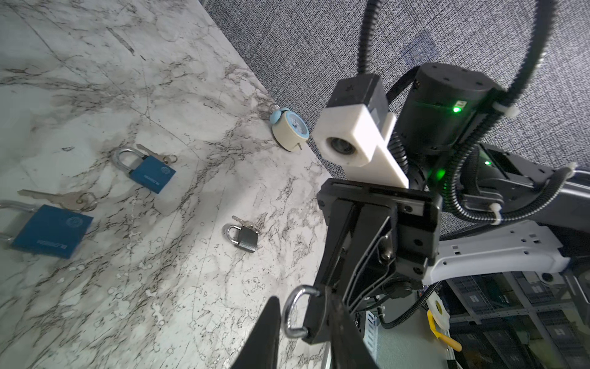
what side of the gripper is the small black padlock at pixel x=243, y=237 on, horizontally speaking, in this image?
left

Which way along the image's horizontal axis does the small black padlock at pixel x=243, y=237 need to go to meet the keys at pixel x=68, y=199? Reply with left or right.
left

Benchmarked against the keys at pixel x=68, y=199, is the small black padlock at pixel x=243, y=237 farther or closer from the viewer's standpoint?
farther

